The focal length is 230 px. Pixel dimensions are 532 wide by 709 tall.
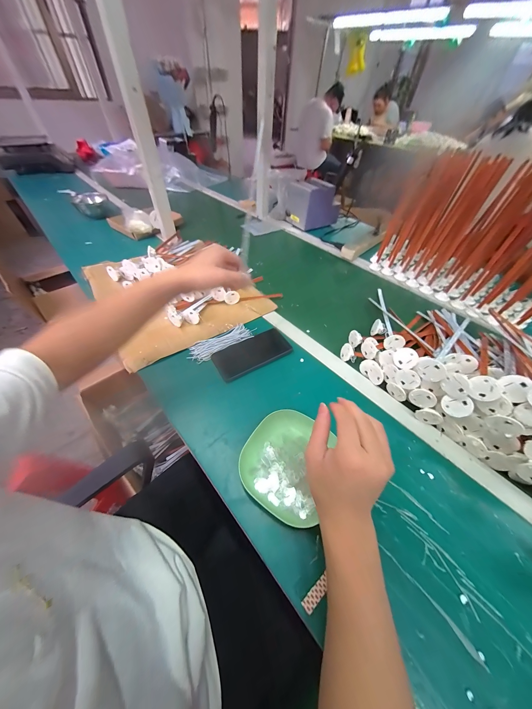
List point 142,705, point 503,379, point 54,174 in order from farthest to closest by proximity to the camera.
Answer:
point 54,174 → point 503,379 → point 142,705

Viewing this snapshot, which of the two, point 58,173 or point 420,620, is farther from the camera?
point 58,173

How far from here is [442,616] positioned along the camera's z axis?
256 mm

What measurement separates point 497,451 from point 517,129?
2443 mm

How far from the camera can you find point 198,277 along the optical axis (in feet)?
1.169

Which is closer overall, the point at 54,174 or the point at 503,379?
the point at 503,379

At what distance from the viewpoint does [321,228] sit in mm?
939

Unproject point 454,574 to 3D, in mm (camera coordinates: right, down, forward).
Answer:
(232, 270, 279)

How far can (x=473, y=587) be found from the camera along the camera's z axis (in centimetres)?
27.1

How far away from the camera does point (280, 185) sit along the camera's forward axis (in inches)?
35.23

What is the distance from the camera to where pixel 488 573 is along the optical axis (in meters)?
0.282

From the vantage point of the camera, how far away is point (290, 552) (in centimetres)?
29.1

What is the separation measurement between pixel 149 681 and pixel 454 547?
0.390 metres

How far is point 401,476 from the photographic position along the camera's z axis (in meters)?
0.350

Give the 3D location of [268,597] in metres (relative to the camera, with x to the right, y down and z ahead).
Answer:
(0.005, 0.540, 0.506)

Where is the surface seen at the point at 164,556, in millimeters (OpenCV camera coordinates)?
(-175, 347, 392)

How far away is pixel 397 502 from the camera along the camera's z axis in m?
0.328

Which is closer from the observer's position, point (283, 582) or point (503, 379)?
point (283, 582)

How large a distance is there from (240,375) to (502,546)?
445mm

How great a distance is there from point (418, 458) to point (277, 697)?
454mm

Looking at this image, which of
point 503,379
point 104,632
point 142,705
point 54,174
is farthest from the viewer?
point 54,174

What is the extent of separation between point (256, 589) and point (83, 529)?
1.383ft

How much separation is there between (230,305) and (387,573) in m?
0.559
